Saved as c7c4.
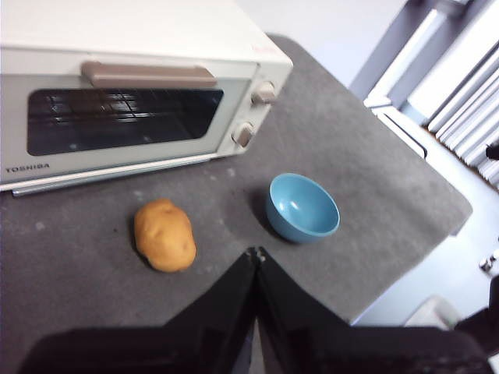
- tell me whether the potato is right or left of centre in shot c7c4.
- left
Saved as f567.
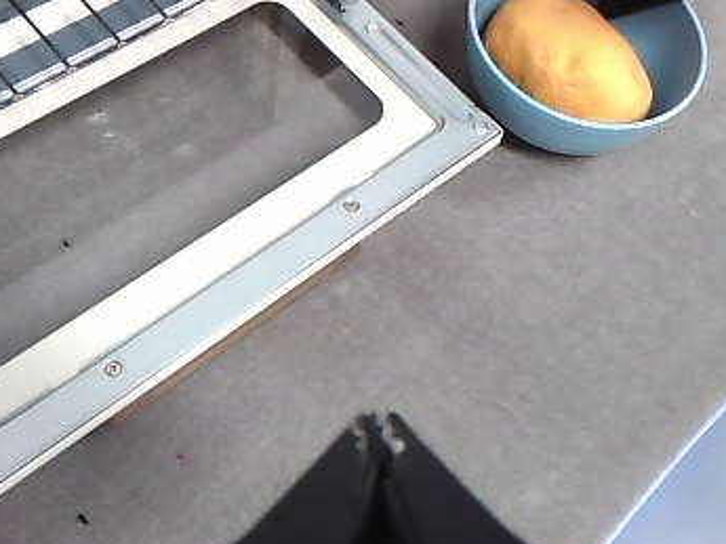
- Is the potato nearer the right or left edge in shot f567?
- right
